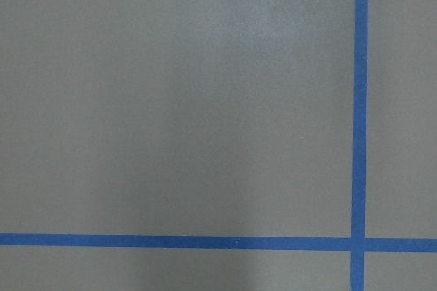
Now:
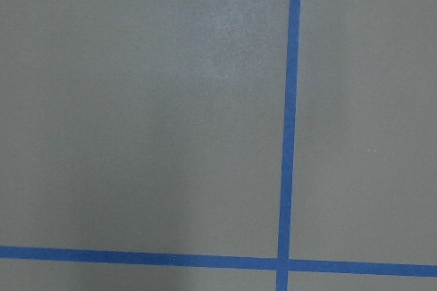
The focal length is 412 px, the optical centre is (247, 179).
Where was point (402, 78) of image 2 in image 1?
out of view
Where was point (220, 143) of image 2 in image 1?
[281, 111]
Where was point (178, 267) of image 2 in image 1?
[241, 250]
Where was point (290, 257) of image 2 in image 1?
[366, 236]
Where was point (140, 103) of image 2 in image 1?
[190, 71]
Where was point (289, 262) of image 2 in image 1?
[365, 242]
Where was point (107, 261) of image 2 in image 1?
[166, 246]
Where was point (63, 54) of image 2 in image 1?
[104, 22]
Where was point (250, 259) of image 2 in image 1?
[321, 239]
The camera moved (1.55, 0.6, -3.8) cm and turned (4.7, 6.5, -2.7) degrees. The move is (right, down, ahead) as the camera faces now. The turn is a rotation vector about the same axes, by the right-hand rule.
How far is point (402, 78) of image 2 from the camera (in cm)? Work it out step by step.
Same point in image 1: out of view, so can't triangulate
Estimated depth ≈ 38.2 cm
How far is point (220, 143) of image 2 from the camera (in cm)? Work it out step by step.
Same point in image 1: (281, 111)
Lens distortion: small
With the camera's turn undone = (281, 111) rotated by (-4.7, -6.5, 2.7) degrees = (236, 146)
Disparity in x = 236 - 220 = 16 px
Pixels from centre = 236 - 247 = -11 px
Depth = (focal length * move right - pixels from centre * move ahead) / disparity = (412 * 1.55 - (-11) * (-3.8)) / 16 = (638.6 - 41.8) / 16 = 596.8 / 16 = 37.3 cm
